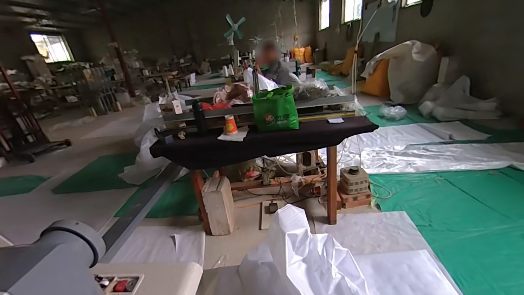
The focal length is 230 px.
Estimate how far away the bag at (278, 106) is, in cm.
134.9
